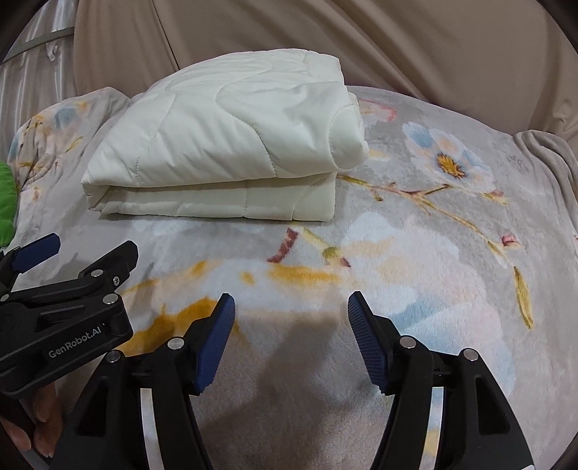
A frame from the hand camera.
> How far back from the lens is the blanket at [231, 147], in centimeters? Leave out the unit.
13.5
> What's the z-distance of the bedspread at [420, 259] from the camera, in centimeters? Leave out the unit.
16.1
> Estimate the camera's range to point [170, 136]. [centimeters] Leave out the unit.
13.7
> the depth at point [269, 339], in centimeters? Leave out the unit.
12.2
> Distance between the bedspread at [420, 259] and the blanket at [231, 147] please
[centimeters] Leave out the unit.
16.1
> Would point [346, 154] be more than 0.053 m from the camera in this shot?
yes
